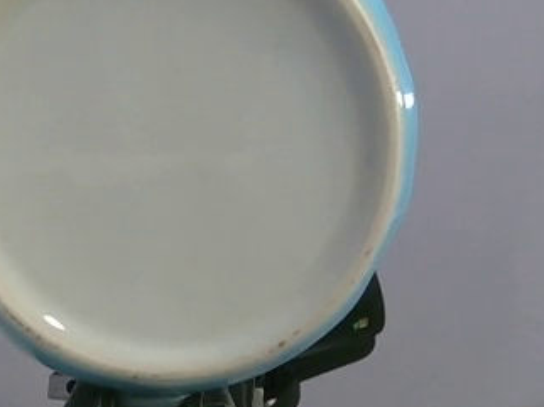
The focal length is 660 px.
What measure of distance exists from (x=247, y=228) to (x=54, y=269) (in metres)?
0.03

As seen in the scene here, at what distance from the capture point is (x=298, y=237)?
10.4 centimetres

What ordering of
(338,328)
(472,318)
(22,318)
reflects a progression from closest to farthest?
(22,318) → (338,328) → (472,318)

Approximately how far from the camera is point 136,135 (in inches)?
3.76

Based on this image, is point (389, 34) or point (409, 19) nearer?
point (389, 34)

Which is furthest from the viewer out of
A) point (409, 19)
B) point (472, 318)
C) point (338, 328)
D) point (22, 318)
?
point (472, 318)

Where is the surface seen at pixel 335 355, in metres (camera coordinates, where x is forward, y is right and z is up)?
(0.349, 0.033, -0.080)

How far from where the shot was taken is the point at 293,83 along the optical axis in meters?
0.10

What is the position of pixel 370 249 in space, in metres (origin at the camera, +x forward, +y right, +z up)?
(0.107, 0.015, -0.007)

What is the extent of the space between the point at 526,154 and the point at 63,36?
0.73 meters

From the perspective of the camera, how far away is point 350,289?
10.8cm

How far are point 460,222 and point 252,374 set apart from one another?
0.69m

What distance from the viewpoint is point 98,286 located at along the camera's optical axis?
100 millimetres

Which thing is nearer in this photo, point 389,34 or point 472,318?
point 389,34

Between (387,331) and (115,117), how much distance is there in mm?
719

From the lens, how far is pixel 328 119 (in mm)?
101

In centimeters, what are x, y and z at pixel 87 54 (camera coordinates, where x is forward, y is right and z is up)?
(9.3, -2.6, 2.1)

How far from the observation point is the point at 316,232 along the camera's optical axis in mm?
105

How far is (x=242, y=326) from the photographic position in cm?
10.5

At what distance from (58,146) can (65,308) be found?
0.03 m

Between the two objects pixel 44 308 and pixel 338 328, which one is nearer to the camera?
pixel 44 308

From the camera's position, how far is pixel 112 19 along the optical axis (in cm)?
9.3

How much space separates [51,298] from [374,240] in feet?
0.17
